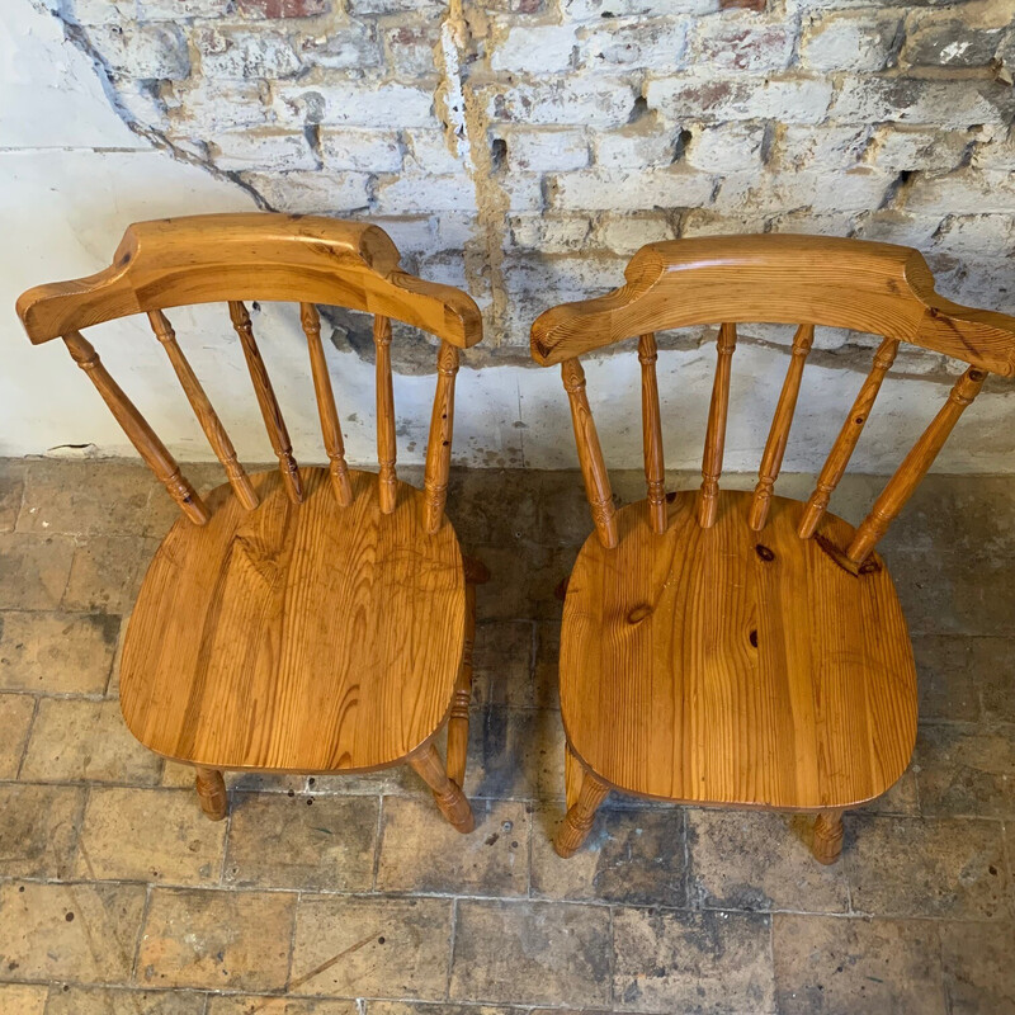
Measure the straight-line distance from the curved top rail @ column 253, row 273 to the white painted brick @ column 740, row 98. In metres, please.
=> 0.53
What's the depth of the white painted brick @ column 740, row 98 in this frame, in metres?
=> 1.37
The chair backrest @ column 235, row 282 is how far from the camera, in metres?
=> 1.40
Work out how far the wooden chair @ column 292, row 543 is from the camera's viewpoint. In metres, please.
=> 1.56
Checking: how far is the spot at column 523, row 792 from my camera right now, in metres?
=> 1.77
